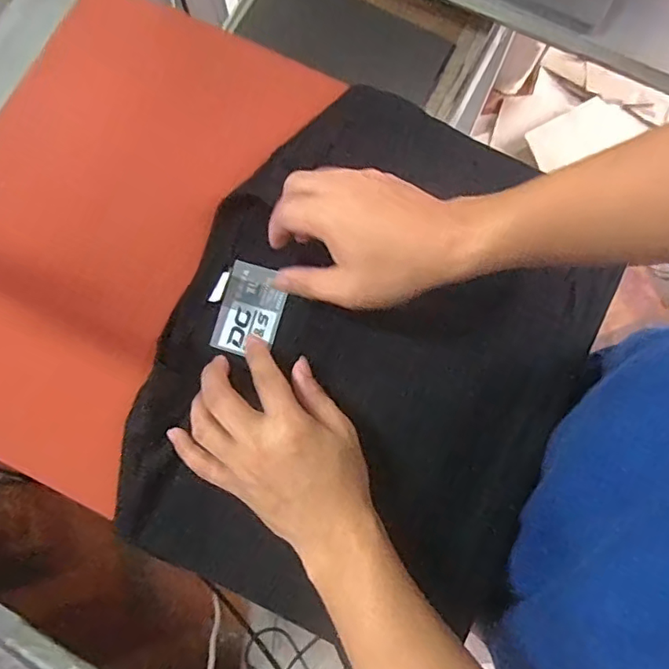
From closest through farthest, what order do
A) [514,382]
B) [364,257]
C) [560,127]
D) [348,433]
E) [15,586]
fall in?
1. [364,257]
2. [348,433]
3. [514,382]
4. [15,586]
5. [560,127]

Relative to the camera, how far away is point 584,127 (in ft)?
4.52

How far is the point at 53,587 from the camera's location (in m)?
1.26

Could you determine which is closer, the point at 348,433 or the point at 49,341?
the point at 348,433

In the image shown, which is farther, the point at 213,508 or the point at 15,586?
the point at 15,586

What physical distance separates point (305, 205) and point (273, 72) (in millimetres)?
189

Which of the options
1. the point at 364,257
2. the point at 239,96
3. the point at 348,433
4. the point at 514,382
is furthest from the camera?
the point at 239,96

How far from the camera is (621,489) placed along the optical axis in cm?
31.0

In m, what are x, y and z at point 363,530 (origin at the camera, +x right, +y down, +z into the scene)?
(0.019, 0.124, 0.354)

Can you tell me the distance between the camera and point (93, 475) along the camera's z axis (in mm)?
413

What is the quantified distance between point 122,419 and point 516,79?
1.43 m

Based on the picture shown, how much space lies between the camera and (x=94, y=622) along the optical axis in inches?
50.22

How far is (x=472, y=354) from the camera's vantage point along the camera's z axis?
43.6 centimetres

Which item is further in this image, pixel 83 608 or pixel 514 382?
pixel 83 608

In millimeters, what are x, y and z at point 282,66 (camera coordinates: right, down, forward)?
(-45, -233, 485)

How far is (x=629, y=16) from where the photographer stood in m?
0.49

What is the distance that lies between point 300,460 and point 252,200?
20.8 centimetres

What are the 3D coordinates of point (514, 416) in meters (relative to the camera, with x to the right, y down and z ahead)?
(0.139, 0.063, 0.432)

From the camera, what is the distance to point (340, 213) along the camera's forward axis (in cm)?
35.0

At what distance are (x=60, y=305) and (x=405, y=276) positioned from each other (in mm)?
285

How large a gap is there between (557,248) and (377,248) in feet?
0.36

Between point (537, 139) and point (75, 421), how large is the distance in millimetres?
1305

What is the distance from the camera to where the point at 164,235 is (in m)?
0.47
